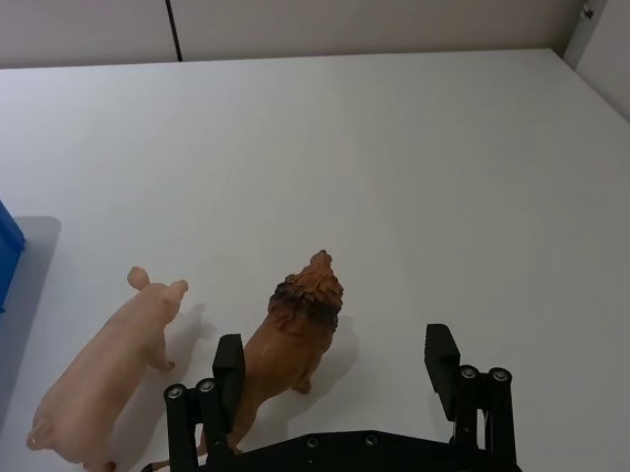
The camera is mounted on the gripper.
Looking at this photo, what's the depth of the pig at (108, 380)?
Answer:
183 mm.
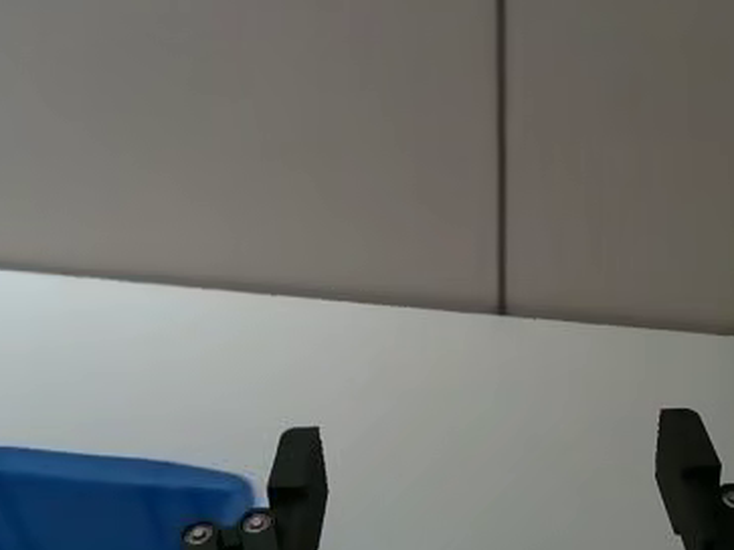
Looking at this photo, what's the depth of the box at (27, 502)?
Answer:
400 mm.
